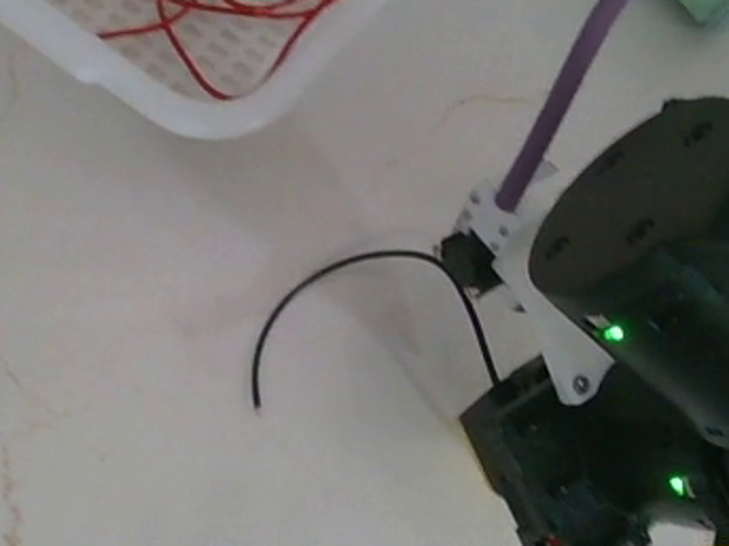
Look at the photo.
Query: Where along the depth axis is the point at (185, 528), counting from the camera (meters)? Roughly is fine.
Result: 0.35
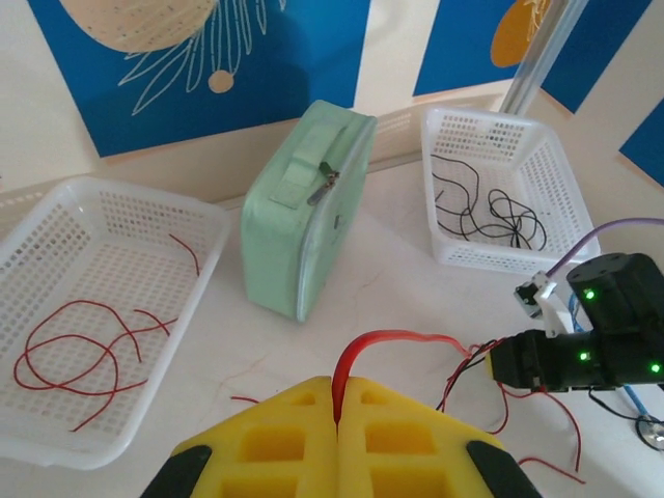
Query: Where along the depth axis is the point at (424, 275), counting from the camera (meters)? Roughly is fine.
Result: 0.68
